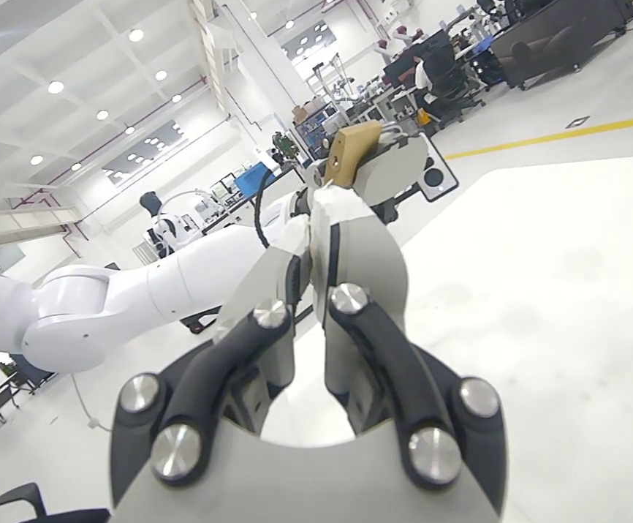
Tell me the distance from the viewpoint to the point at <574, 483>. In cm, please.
About 25.5 centimetres
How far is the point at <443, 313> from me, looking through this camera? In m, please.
About 0.491 metres
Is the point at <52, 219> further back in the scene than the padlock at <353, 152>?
Yes
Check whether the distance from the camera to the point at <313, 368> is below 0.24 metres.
No
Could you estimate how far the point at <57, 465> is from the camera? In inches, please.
About 106.2 inches
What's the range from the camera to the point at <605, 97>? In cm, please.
About 257.8 centimetres
